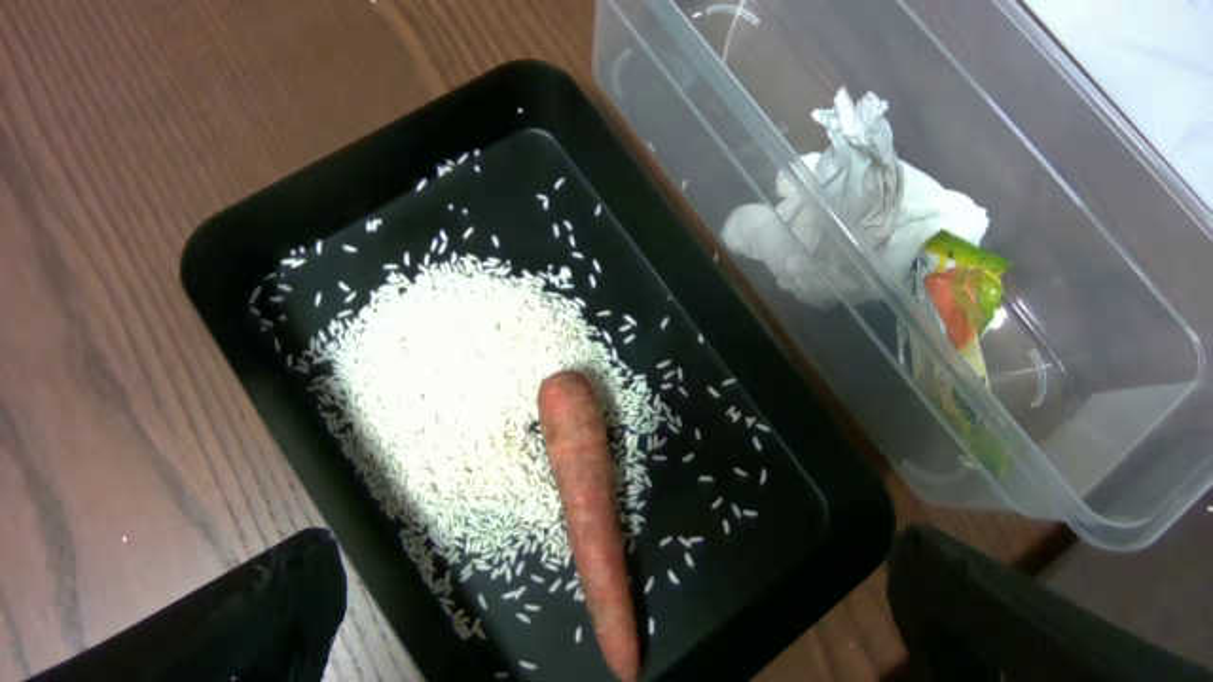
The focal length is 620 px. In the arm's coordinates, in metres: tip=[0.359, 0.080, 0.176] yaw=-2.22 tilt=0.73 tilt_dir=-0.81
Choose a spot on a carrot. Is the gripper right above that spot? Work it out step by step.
Carrot: pixel (571, 413)
Spot straight below the gripper: (547, 526)
Gap right in the picture ≈ 0.006 m
Gap up in the picture ≈ 0.046 m
Picture right, in the arm's axes = (cos(yaw), sin(yaw)) = (cos(-2.22), sin(-2.22)) = (-0.605, -0.797)
Picture up, in the arm's axes = (-sin(yaw), cos(yaw)) = (0.797, -0.605)
Move = gap right * picture right + gap up * picture up = 0.006 * (-0.605, -0.797) + 0.046 * (0.797, -0.605) = (0.033, -0.033) m
Target = tip + move = (0.359, 0.080) + (0.033, -0.033) = (0.392, 0.047) m
Length of the move = sqrt(0.033^2 + (-0.033)^2) = 0.047 m
Lined up (within 0.02 m)? 0.047 >= 0.02, so no
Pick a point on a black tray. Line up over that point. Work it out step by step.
Black tray: pixel (778, 569)
Spot straight below the gripper: (547, 526)
Gap right in the picture ≈ 0.104 m
Gap up in the picture ≈ -0.018 m
Picture right, in the arm's axes = (cos(yaw), sin(yaw)) = (cos(-2.22), sin(-2.22)) = (-0.605, -0.797)
Picture up, in the arm's axes = (-sin(yaw), cos(yaw)) = (0.797, -0.605)
Move = gap right * picture right + gap up * picture up = 0.104 * (-0.605, -0.797) + (-0.018) * (0.797, -0.605) = (-0.077, -0.072) m
Target = tip + move = (0.359, 0.080) + (-0.077, -0.072) = (0.282, 0.008) m
Length of the move = sqrt((-0.077)^2 + (-0.072)^2) = 0.105 m
Already lined up (within 0.02 m)? 0.105 >= 0.02, so no
